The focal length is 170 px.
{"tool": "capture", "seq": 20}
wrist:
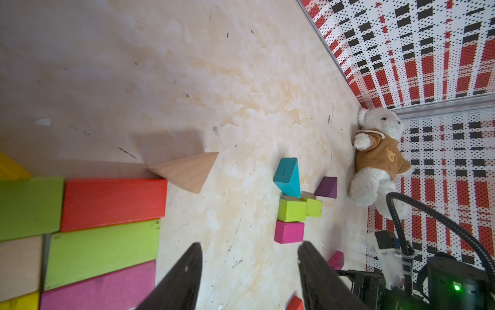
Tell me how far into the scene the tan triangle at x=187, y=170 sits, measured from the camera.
around 14.3 cm
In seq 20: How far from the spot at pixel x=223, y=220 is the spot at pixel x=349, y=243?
around 44.6 cm
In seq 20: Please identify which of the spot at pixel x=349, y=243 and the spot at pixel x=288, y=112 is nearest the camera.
the spot at pixel x=288, y=112
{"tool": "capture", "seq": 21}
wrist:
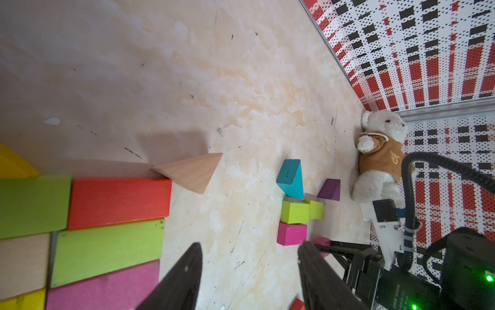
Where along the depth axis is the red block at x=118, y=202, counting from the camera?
around 12.2 cm
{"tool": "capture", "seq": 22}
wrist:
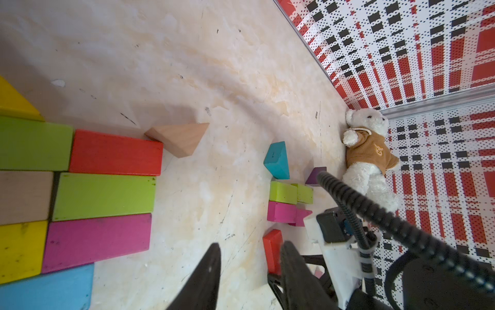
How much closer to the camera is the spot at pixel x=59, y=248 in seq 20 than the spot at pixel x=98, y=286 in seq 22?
3.1 cm
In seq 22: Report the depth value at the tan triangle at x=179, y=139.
around 16.1 cm
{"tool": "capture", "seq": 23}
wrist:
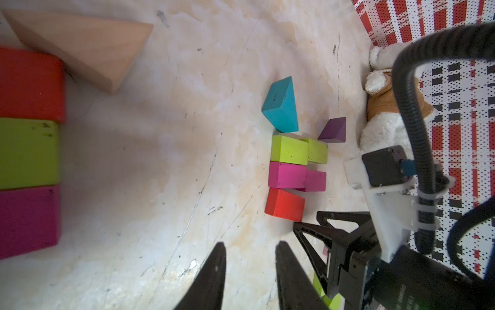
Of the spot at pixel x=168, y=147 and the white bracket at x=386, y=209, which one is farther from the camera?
the white bracket at x=386, y=209
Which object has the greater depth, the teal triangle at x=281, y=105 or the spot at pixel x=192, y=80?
the teal triangle at x=281, y=105
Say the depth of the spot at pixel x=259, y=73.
around 20.0 cm
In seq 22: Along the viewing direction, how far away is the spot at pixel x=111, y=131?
around 15.0 cm
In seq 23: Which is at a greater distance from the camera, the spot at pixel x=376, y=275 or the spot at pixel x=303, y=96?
the spot at pixel x=303, y=96
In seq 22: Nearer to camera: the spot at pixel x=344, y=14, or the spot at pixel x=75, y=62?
the spot at pixel x=75, y=62
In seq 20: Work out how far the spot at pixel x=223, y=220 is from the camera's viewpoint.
around 20.1 cm
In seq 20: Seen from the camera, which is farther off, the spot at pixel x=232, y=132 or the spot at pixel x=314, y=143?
the spot at pixel x=314, y=143
